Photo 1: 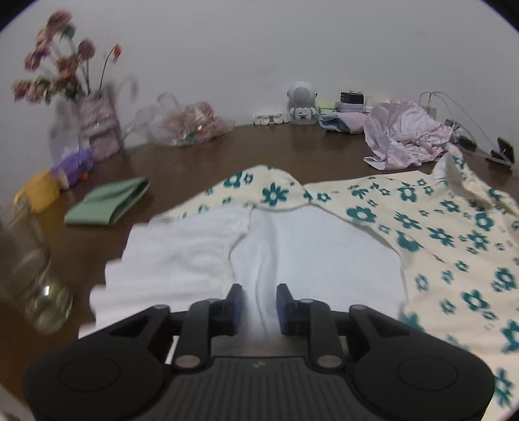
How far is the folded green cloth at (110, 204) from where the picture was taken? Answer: roughly 31.6 centimetres
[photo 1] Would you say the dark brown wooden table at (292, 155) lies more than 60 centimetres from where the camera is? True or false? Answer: false
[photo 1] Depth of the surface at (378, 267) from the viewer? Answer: roughly 18.4 centimetres
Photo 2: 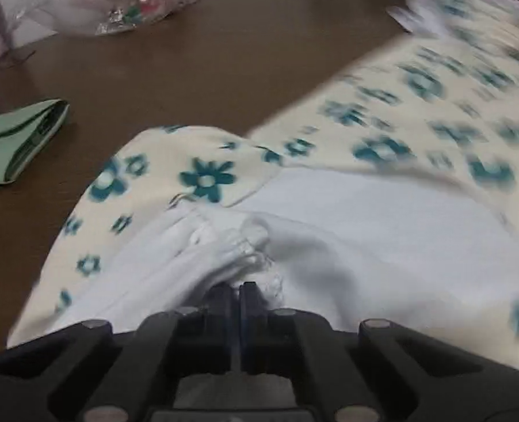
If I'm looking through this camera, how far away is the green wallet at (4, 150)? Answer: roughly 32.9 centimetres
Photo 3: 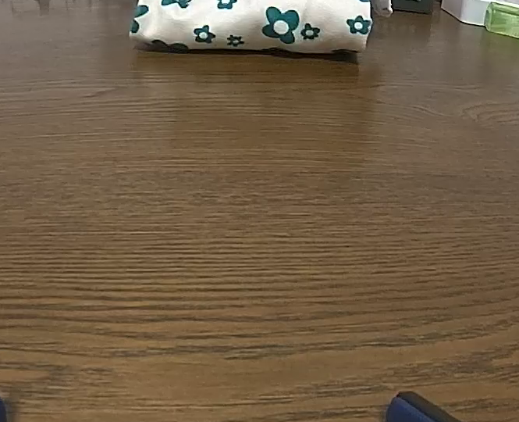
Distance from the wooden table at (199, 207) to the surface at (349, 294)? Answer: roughly 7.6 centimetres
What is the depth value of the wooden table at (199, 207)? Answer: roughly 24.5 centimetres
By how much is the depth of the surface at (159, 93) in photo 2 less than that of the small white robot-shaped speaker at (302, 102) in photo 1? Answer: 24.0 centimetres
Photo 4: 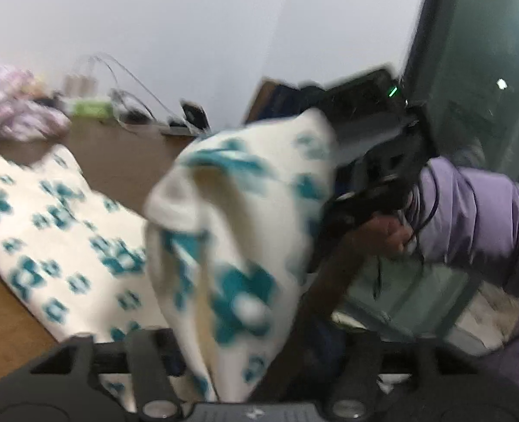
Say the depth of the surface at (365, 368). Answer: roughly 7.2 centimetres
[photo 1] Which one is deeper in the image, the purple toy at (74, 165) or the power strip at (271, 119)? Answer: the power strip
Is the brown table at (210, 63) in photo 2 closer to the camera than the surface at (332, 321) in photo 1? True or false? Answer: false
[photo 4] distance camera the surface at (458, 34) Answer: roughly 91.8 centimetres
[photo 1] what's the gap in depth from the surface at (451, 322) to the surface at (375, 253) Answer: roughly 6.8 centimetres
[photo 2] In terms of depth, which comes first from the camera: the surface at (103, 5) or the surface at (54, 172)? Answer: the surface at (54, 172)
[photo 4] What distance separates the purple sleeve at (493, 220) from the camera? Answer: roughly 30.2 centimetres
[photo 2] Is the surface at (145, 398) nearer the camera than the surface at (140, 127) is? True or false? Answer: true
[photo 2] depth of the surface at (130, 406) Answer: roughly 6.3 centimetres
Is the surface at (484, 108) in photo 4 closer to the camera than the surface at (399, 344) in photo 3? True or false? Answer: false
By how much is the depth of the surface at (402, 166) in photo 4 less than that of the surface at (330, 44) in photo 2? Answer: 22.7 centimetres
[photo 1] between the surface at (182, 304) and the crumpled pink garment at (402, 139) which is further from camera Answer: the crumpled pink garment at (402, 139)
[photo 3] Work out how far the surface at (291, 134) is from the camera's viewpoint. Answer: roughly 31.1 centimetres
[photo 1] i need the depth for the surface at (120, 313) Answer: roughly 15.1 centimetres
